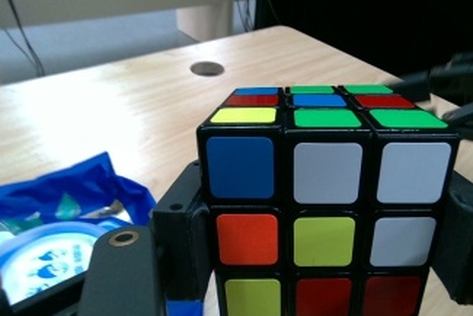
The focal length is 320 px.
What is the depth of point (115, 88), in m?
0.40
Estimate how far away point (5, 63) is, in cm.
132.9
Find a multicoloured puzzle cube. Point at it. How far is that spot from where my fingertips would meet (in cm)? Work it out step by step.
Where the fingertips would meet: pixel (310, 178), depth ≈ 11.2 cm
Multicoloured puzzle cube: pixel (326, 158), depth ≈ 7.5 cm
Ahead = object depth - fingertip depth = 7.5 - 11.2 = -3.7 cm
Right of the fingertips ≈ 0.1 cm
Down from the fingertips ≈ -0.6 cm
Distance = √(ahead² + right² + down²) = √((-3.7)² + 0.1² + (-0.6)²) = 3.7 cm
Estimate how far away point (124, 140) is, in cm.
32.6
